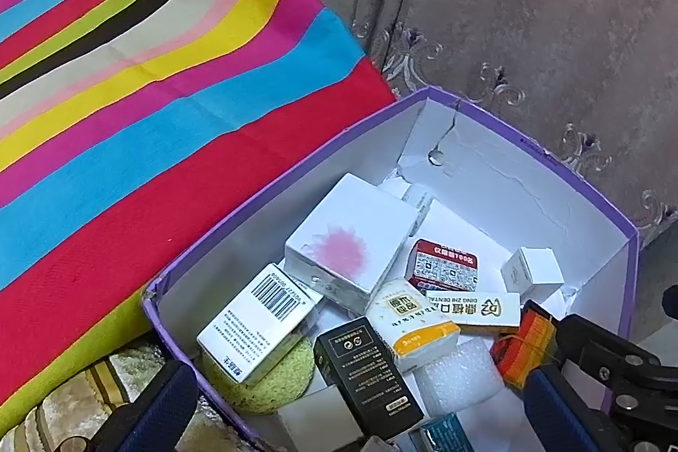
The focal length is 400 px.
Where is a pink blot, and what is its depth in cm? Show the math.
Location: (339, 250)
Edge pixels: (315, 237), (365, 262)
Apparent size = √((365 - 315)² + (262 - 237)²) = 56 px
Actual size ≈ 3.8 cm
Distance from the camera = focal length · actual size / apparent size = 400 · 3.8 / 56 = 27.1 cm
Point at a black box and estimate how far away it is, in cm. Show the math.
Location: (353, 360)
Edge pixels: (342, 393), (395, 365)
Apparent size = √((395 - 342)² + (393 - 365)²) = 60 px
Actual size ≈ 4.0 cm
Distance from the camera = focal length · actual size / apparent size = 400 · 4.0 / 60 = 26.7 cm
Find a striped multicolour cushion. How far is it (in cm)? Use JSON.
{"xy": [84, 89], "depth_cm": 26.4}
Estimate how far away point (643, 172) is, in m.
0.718
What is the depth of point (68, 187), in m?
0.203
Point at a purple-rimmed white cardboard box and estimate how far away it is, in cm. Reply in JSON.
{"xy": [492, 178], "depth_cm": 37.0}
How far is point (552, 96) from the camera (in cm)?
77.7
